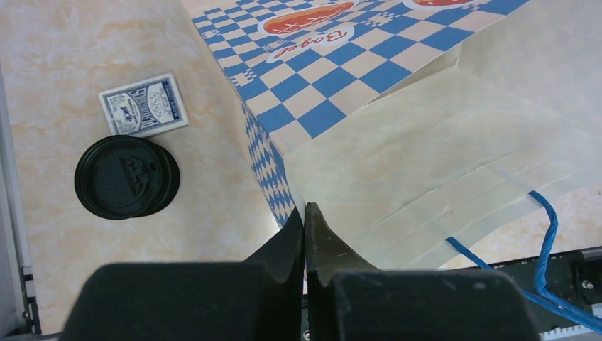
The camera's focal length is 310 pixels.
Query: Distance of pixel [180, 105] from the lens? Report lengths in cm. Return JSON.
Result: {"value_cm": 37.6}
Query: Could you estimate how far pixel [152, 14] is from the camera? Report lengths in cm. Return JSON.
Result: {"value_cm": 38.4}
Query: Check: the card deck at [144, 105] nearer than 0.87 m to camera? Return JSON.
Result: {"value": true}
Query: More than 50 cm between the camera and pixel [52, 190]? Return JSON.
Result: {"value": false}
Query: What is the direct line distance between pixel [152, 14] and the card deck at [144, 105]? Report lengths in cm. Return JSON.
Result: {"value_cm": 11.9}
